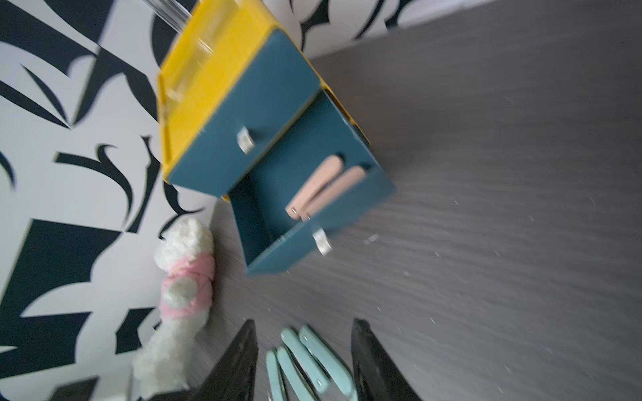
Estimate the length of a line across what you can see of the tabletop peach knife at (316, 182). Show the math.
True size: about 9.7 cm
Edge pixels: (289, 215), (339, 157)
Apparent size = sqrt((339 - 289)^2 + (215 - 157)^2) = 77 px
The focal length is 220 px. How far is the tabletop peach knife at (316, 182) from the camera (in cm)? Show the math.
Depth = focal length * true size / apparent size = 220 * 9.7 / 77 = 27.7 cm
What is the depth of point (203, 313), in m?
0.453
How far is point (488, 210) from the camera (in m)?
0.255
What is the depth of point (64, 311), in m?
0.440
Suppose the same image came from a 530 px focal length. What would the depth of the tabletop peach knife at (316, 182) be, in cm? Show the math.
Depth = focal length * true size / apparent size = 530 * 9.7 / 77 = 66.8 cm
